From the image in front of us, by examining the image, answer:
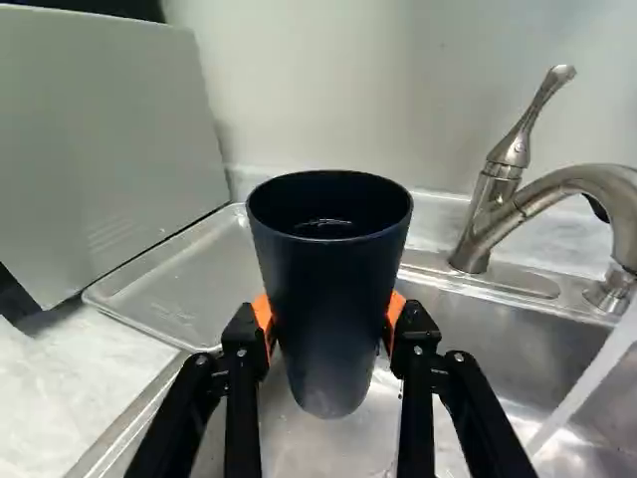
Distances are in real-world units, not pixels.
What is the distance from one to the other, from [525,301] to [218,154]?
57.9 centimetres

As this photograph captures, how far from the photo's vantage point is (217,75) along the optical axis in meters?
0.46

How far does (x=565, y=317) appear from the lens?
1.048 ft

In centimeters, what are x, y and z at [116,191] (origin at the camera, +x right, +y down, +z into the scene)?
(-28.4, -7.7, 32.0)

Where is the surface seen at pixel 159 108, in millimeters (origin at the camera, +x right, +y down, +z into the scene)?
(-246, -207, 348)

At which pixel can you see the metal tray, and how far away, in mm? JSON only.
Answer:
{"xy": [190, 283], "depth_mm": 361}

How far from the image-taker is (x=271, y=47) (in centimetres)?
40.8

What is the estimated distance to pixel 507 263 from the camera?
0.41 metres

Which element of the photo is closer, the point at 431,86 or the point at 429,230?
the point at 431,86

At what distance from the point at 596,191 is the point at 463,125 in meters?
0.26

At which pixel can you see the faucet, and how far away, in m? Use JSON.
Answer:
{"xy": [498, 214], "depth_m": 0.286}

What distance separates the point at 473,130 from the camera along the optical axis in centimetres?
37.4

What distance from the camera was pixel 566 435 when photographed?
1.123 feet

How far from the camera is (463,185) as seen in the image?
16.52 inches

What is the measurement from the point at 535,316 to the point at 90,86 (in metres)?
0.64

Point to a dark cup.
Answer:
(325, 289)

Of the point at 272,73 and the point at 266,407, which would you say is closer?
the point at 266,407

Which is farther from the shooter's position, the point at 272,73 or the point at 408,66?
the point at 272,73

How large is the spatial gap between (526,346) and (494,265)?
0.411 feet

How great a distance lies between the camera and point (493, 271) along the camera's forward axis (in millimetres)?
367
